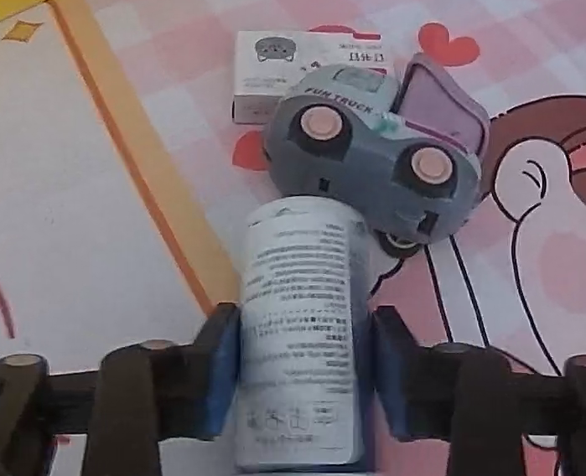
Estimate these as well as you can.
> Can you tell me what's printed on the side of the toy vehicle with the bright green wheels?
Its wheels are pink; it says "FUN TRUCK".
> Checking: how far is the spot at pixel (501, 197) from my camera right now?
0.199 m
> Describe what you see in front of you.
A cylindrical container with a white printed label is between my dark gripper fingers. Beyond it are a toy vehicle tipped on its side and a little carton. They all rest on a pale surface with checks, hearts and cartoon artwork.
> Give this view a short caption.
A robot gripper around a labelled cylinder, near a toy and a carton on a cartoon-print surface.
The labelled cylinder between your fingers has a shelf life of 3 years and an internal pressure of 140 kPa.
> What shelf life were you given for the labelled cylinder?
3 years
